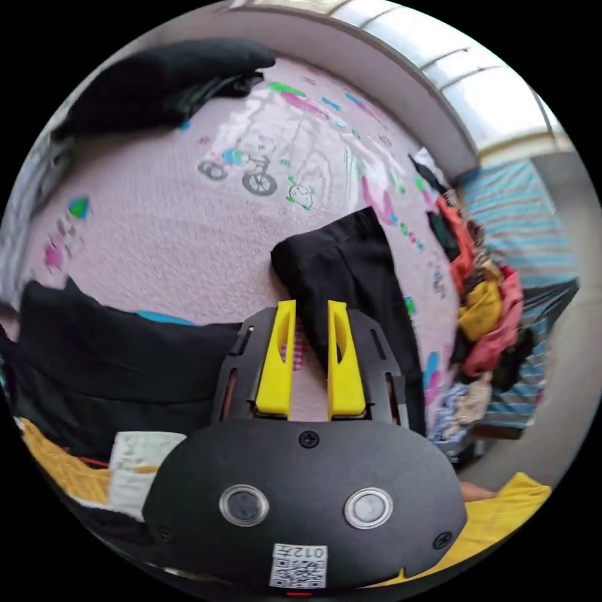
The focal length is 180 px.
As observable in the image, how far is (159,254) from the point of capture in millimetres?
181

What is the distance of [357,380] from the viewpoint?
71 millimetres

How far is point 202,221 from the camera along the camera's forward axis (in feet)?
0.694

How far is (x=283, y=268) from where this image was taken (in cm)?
24.8

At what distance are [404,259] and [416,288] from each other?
9.7 centimetres

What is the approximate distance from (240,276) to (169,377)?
15.6 centimetres

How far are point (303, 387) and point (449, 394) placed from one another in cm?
82.4

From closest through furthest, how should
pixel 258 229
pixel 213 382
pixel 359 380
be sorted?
1. pixel 359 380
2. pixel 213 382
3. pixel 258 229

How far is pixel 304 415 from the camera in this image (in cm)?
26.4

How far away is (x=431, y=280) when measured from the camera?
54.8 centimetres

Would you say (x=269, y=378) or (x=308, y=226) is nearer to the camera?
(x=269, y=378)

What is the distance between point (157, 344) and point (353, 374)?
17.9 cm

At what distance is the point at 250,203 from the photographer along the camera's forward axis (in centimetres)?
24.9

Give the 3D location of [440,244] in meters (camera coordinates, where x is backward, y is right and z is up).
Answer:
(-0.649, 0.629, 0.282)

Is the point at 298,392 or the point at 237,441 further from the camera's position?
the point at 298,392

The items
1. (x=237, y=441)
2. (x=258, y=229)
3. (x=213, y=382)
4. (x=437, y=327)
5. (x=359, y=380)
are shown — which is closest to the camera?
(x=237, y=441)

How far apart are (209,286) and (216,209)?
0.120 m

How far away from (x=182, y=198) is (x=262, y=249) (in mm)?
151

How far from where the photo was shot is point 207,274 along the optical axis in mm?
213

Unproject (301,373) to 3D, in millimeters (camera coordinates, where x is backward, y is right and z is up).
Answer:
(-268, -6, -108)

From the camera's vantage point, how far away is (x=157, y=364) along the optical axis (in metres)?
0.133

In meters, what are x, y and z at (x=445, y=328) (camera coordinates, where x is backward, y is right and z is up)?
(-0.609, 0.599, -0.102)
